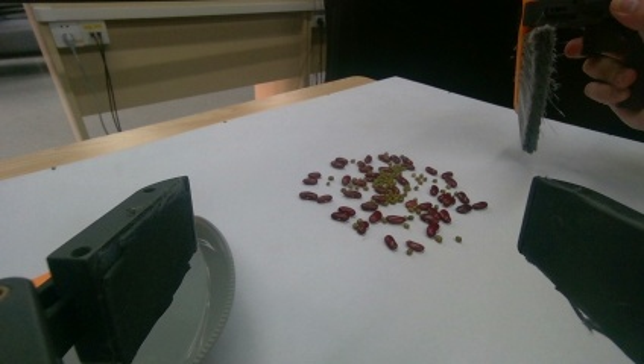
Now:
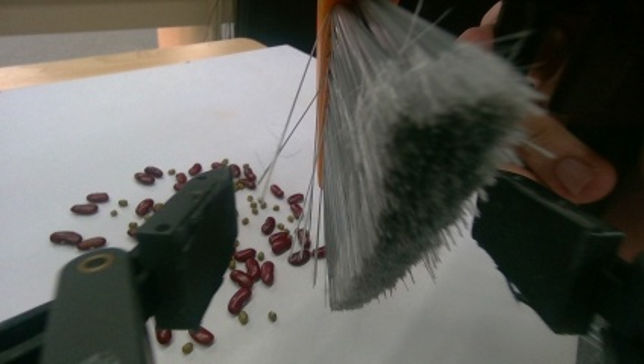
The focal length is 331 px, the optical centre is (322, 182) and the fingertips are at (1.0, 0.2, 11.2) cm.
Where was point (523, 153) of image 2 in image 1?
out of view
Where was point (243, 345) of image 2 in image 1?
[444, 253]
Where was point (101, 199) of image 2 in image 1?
[317, 176]
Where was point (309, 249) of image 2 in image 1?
[469, 204]
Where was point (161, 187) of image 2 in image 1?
[350, 170]
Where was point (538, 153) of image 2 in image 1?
out of view
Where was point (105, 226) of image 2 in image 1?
[327, 190]
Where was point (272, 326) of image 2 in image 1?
[460, 245]
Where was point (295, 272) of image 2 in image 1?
[463, 217]
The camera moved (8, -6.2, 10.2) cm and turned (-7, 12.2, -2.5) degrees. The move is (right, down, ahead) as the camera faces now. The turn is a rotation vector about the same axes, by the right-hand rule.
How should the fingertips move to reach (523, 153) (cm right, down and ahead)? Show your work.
Match in image 1: out of view, so can't triangulate
Depth by eye ≈ 12.3 cm
Right of the camera = (x - centre x) * depth / focal length = (523 - 322) * 12.3 / 331 = 7.5 cm
Down from the camera = (y - centre y) * depth / focal length = (153 - 182) * 12.3 / 331 = -1.1 cm
Offset = (right, down, depth) - fingertips = (7.5, -1.1, 12.3) - (1.0, 0.2, 11.2) = (6.5, -1.3, 1.1) cm
If I closed now, would that point be between the fingertips? no
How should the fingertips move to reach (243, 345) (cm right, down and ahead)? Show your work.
Match in image 1: (444, 253)
Lens distortion: small
Without the rotation = (444, 253) rotated by (7, -12.2, 2.5) degrees = (365, 212)
Parallax in y = 212 - 345 = -133 px
Pixels from centre = 212 - 182 = 30 px
Depth = (focal length * move down - pixels from centre * move ahead) / parallax = (331 * (-6.2) - 30 * 10.2) / (-133) = (-2052.2 - 306) / (-133) = -2358.2 / (-133) = 17.7 cm
Right of the camera = (x - centre x) * depth / focal length = (243 - 322) * 17.7 / 331 = -4.2 cm
Down from the camera = (y - centre y) * depth / focal length = (345 - 182) * 17.7 / 331 = 8.7 cm
Offset = (right, down, depth) - fingertips = (-4.2, 8.7, 17.7) - (1.0, 0.2, 11.2) = (-5.2, 8.5, 6.5) cm
If I closed now, would that point be between the fingertips? no
